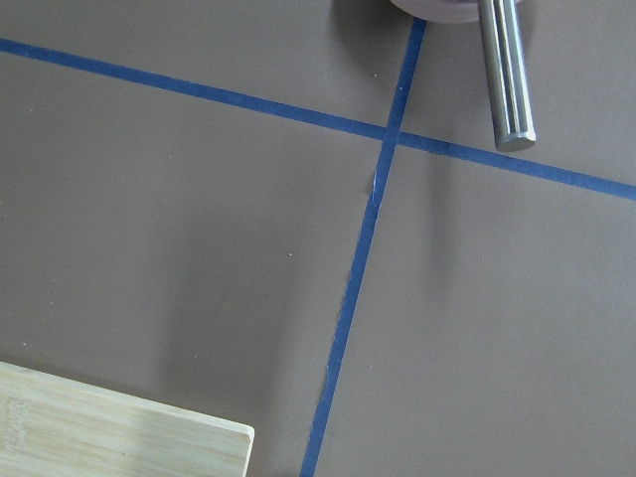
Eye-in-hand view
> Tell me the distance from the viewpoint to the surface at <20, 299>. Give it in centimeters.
Approx. 35.1 centimeters.
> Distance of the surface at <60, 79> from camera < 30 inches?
Yes.
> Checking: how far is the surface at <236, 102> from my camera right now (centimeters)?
Approx. 34.7 centimeters.
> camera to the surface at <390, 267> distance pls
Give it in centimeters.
Approx. 34.0 centimeters.
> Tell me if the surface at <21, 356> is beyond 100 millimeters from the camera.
Yes.
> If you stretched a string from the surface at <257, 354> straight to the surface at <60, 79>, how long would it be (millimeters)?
Approx. 259 millimeters.
